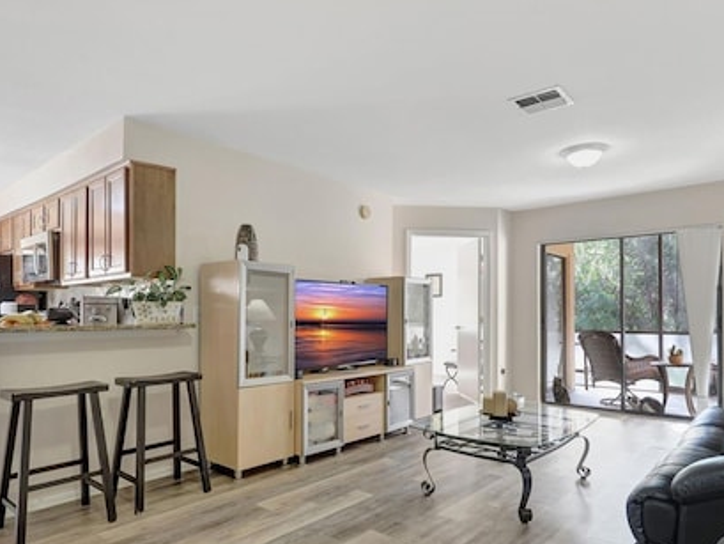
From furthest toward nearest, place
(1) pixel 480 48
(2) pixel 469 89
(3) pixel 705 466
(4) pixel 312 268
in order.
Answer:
(4) pixel 312 268 > (2) pixel 469 89 > (1) pixel 480 48 > (3) pixel 705 466

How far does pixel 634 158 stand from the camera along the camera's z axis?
4572mm

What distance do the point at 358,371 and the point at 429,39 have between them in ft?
9.62

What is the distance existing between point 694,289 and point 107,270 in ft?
18.8

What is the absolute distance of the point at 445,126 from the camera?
3819 millimetres

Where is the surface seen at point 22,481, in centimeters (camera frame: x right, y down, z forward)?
(-177, 109, 259)

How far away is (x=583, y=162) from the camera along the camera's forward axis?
166 inches

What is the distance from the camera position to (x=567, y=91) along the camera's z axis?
319cm

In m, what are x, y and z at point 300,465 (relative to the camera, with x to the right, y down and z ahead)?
(-0.49, 1.54, 3.97)

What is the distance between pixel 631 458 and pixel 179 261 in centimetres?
400

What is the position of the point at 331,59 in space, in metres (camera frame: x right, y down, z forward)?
(-0.16, -1.13, 2.82)

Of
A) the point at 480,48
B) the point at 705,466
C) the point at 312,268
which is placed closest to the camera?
the point at 705,466

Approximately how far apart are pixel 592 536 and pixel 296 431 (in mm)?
2214

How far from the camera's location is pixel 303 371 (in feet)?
14.1

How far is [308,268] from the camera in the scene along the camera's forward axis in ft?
16.2

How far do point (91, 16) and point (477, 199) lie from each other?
182 inches

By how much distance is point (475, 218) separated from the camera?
21.8ft

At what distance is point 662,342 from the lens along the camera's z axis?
6.08 m

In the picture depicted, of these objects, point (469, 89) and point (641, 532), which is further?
point (469, 89)

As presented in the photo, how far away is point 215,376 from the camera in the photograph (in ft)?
12.6

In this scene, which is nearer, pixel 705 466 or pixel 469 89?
pixel 705 466

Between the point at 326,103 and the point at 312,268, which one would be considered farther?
the point at 312,268

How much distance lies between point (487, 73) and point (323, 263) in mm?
2590
